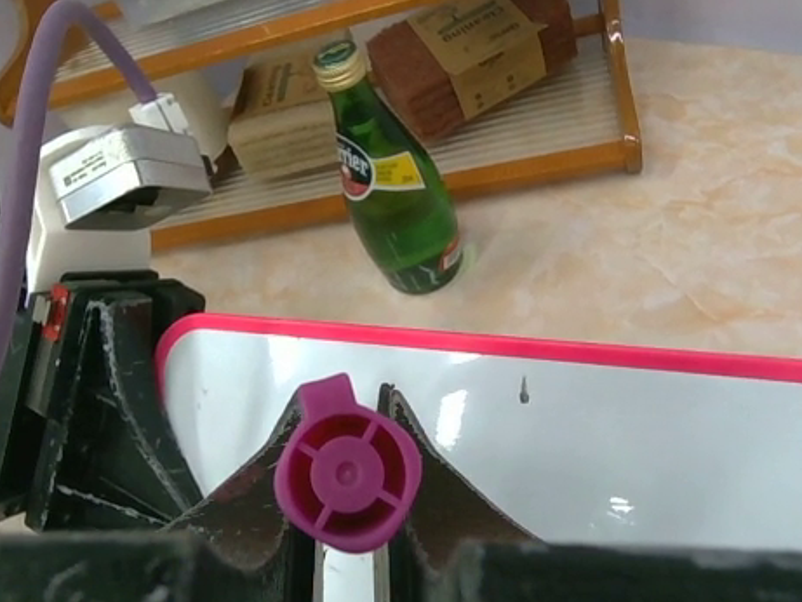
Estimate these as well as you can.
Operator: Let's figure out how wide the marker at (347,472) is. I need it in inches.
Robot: 0.6 in
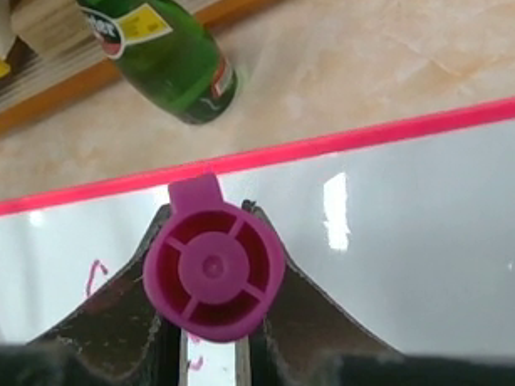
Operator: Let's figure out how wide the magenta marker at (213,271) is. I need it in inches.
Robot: 0.6 in
